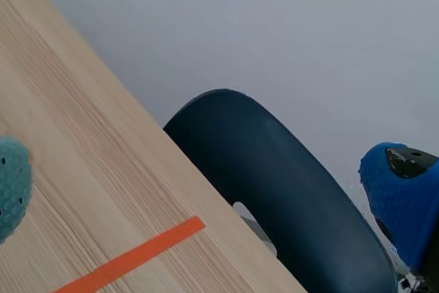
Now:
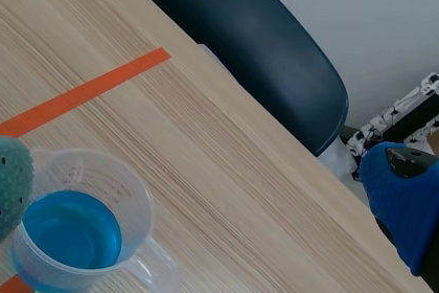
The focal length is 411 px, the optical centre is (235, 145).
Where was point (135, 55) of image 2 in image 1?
[167, 227]
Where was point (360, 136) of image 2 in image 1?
[405, 284]
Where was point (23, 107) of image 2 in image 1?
out of view
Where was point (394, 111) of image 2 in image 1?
out of view
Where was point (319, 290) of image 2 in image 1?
out of view
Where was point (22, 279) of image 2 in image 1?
out of view
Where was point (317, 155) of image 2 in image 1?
out of view
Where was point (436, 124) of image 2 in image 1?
out of view
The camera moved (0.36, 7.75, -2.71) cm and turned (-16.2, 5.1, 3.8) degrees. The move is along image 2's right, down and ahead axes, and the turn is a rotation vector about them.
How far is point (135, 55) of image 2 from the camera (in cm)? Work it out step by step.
Match in image 1: (167, 227)
Lens distortion: small
With the camera's turn undone = (167, 227) rotated by (16.2, -5.1, -3.8) degrees = (132, 116)
Parallax in y = 116 - 55 = 61 px
Pixels from centre = 116 - 145 = -29 px
Depth = (focal length * move down - pixels from centre * move ahead) / parallax = (411 * 7.75 - (-29) * (-2.71)) / 61 = (3185.25 - 78.59) / 61 = 3106.66 / 61 = 50.9 cm
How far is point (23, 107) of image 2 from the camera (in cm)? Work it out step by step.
Match in image 1: out of view, so can't triangulate
Depth ≈ 39.1 cm
